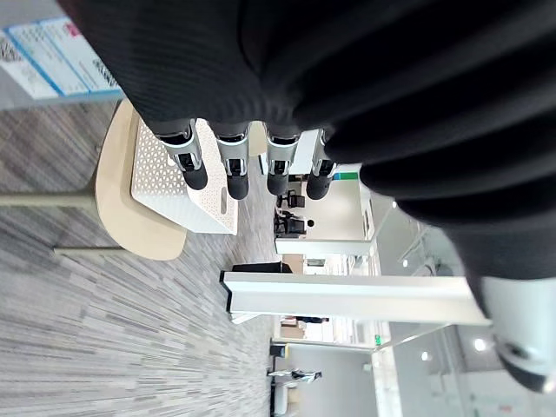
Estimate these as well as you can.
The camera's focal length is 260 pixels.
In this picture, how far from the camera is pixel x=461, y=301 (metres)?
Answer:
Roughly 1.804 metres.
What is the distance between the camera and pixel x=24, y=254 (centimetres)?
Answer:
I'd say 72.9 centimetres.
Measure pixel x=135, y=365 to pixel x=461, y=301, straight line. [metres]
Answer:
Looks like 1.963 metres.
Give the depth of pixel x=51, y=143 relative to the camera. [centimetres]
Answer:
The depth is 79.6 centimetres.
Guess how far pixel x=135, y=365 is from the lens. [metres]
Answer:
The camera is 1.123 metres from pixel x=135, y=365.
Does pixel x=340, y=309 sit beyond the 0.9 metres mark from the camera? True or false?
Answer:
True
